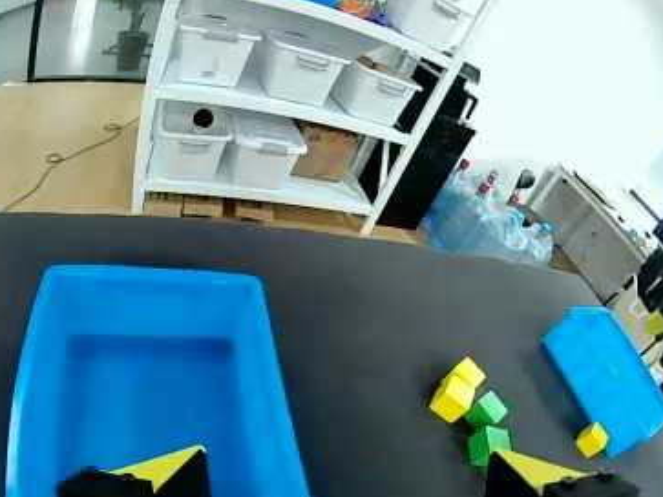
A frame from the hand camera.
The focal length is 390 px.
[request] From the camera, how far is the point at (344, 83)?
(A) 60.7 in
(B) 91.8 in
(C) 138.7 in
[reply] (A) 60.7 in
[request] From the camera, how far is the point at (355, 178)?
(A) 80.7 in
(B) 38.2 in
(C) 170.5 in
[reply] (A) 80.7 in
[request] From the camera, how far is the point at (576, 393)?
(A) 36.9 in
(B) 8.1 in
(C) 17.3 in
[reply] (C) 17.3 in
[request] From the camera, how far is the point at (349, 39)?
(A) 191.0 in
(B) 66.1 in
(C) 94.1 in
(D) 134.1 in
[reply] (B) 66.1 in
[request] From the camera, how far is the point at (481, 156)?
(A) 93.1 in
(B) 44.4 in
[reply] (A) 93.1 in
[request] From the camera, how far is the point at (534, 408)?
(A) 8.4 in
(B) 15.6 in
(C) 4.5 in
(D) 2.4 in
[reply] (B) 15.6 in
